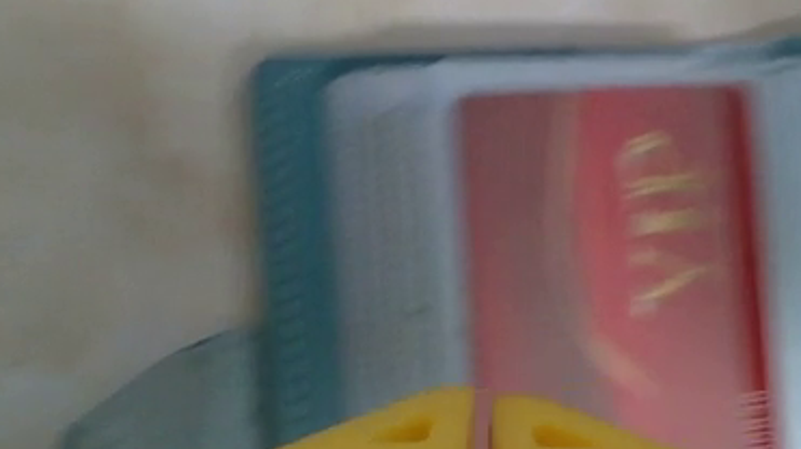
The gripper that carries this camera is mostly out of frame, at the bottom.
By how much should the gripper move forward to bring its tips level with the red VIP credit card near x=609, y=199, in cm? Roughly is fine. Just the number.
5
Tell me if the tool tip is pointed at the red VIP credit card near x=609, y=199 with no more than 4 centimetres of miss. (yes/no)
Yes.
